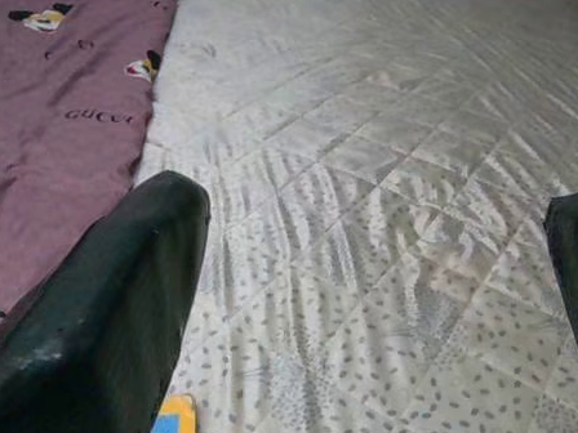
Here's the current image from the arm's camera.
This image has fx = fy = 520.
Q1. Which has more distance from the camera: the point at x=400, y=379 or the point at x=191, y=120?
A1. The point at x=191, y=120.

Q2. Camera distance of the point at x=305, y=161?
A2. 744 mm.

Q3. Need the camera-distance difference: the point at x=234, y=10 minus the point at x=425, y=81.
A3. 258 mm.

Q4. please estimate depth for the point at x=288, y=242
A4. 619 mm.

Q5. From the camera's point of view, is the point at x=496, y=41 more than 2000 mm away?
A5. No.

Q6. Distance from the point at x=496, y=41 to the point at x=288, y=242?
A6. 795 mm.

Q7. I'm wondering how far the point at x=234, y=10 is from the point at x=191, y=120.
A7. 502 mm.

